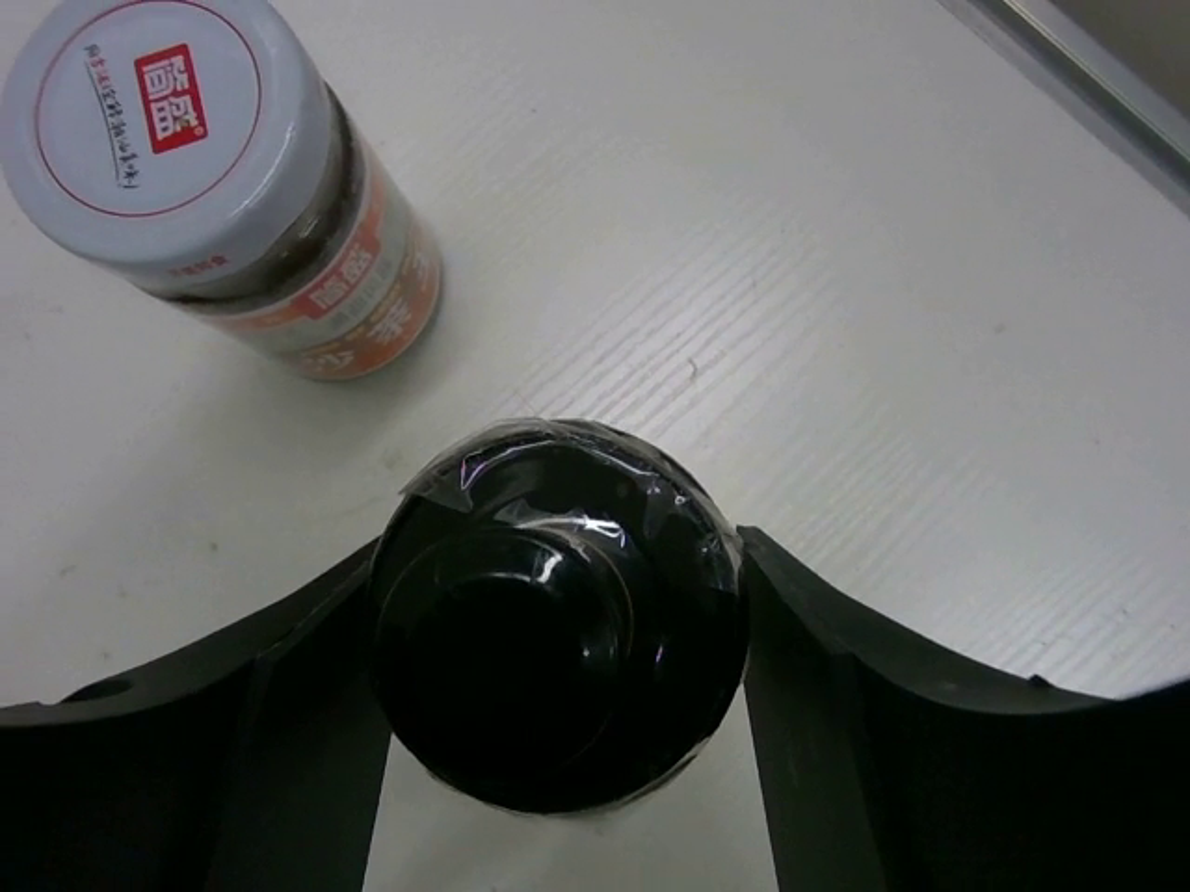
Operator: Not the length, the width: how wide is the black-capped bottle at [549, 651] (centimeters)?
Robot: 5.3
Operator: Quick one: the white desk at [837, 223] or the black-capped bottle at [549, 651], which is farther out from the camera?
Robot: white desk
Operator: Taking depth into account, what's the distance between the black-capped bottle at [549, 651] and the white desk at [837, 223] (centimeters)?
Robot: 18.5
